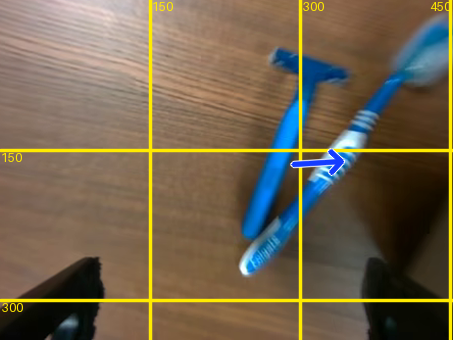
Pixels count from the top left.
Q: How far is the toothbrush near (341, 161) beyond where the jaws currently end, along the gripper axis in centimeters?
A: 9.5 centimetres.
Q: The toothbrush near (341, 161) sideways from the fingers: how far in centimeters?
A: 6.0 centimetres to the right.
